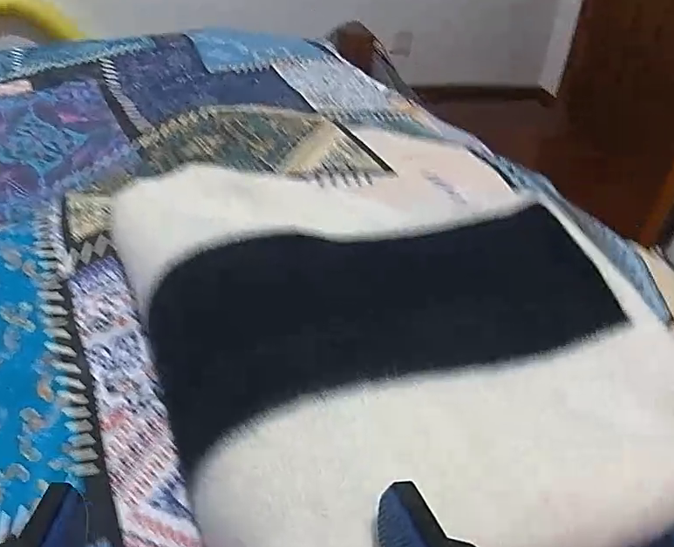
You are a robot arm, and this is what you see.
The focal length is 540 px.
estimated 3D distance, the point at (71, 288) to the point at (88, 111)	14.0 in
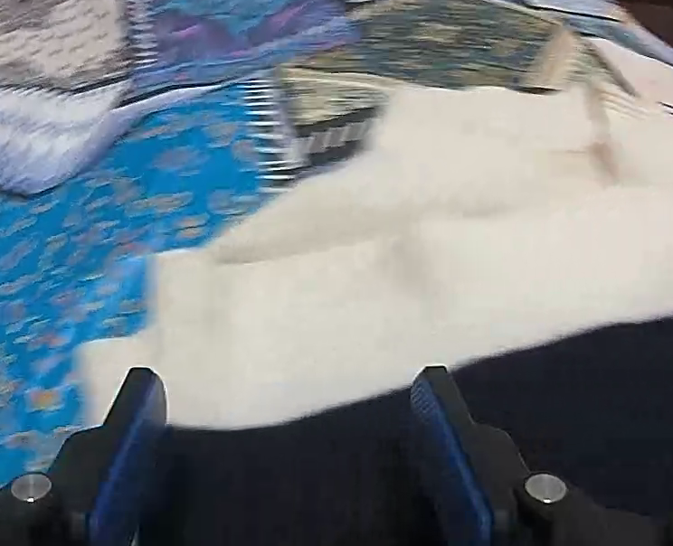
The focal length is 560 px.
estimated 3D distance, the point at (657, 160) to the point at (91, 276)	12.1 in
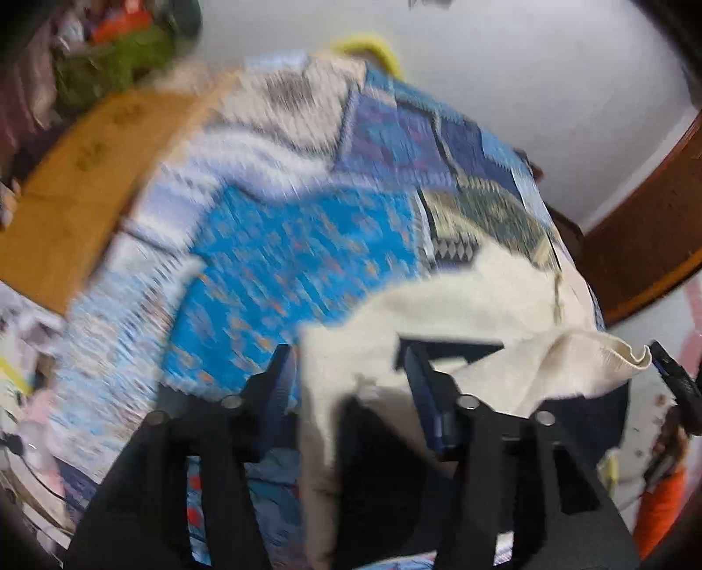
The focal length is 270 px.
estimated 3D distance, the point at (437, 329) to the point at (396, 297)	1.7 in
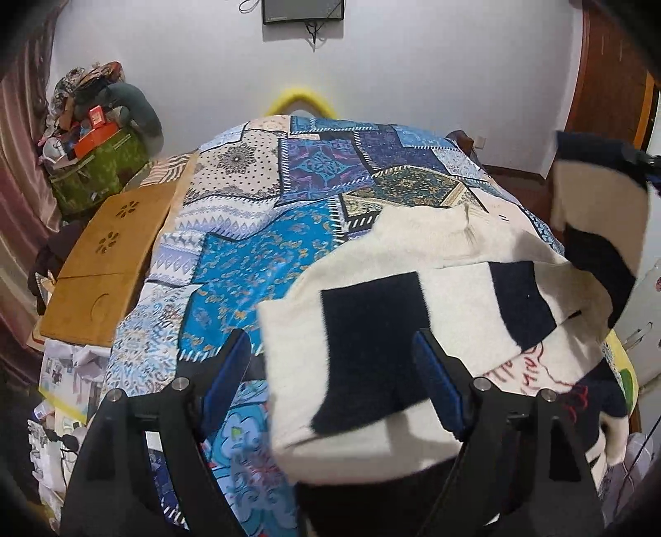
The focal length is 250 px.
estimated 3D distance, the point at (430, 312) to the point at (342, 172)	16.0 in
